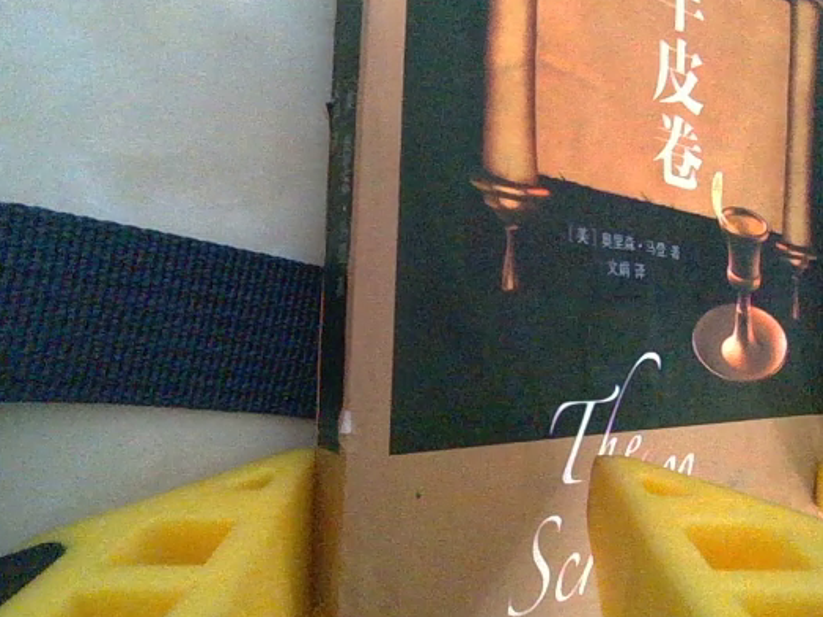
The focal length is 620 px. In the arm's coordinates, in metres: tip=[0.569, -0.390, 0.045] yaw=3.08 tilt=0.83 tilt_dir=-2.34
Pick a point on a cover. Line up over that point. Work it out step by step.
Cover: at (449, 507)
Going straight down, the gripper lands at: (459, 484)
Error right in the picture ≈ -0.003 m
Error up in the picture ≈ -0.002 m
Picture right, in the arm's axes = (cos(yaw), sin(yaw)) = (cos(3.08), sin(3.08)) = (-0.998, 0.062)
Picture up, in the arm's axes = (-sin(yaw), cos(yaw)) = (-0.062, -0.998)
Move = error right · picture right + error up · picture up = -0.003 · (-0.998, 0.062) + (-0.002) · (-0.062, -0.998) = (0.003, 0.002) m
Goal = tip + move = (0.569, -0.390) + (0.003, 0.002) = (0.572, -0.388) m
Distance to move = √(0.003² + 0.002²) = 0.004 m
Lined up to begin with (within 0.02 m)? 0.004 < 0.02, so yes
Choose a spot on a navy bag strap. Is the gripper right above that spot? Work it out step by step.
Navy bag strap: at (132, 301)
Going straight down, the gripper lands at: (459, 484)
Error right in the picture ≈ -0.044 m
Error up in the picture ≈ 0.026 m
Picture right, in the arm's axes = (cos(yaw), sin(yaw)) = (cos(3.08), sin(3.08)) = (-0.998, 0.062)
Picture up, in the arm's axes = (-sin(yaw), cos(yaw)) = (-0.062, -0.998)
Move = error right · picture right + error up · picture up = -0.044 · (-0.998, 0.062) + 0.026 · (-0.062, -0.998) = (0.042, -0.029) m
Goal = tip + move = (0.569, -0.390) + (0.042, -0.029) = (0.611, -0.419) m
Distance to move = √(0.042² + (-0.029)²) = 0.051 m
Lined up (within 0.02 m)? 0.051 ≥ 0.02, so no
